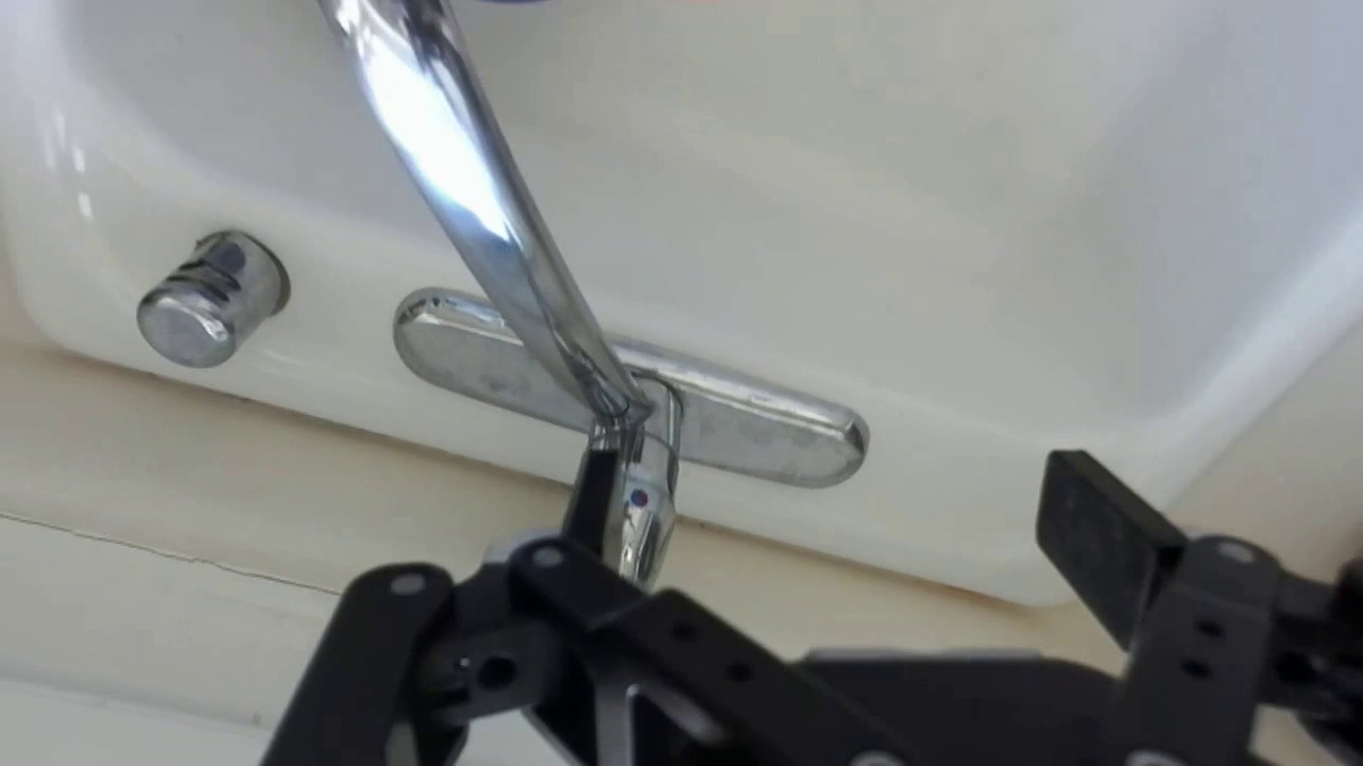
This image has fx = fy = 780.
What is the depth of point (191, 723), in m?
0.346
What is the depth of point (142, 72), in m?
0.355
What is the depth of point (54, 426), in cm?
41.4
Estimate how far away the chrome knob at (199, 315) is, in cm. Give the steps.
Real size: about 6.8 cm
Edges: (160, 355), (266, 249)
Size in the image = sqrt((266 - 160)^2 + (355 - 249)^2) = 150 px
Distance = focal length * real size / size in the image = 780 * 6.8 / 150 = 35.4 cm
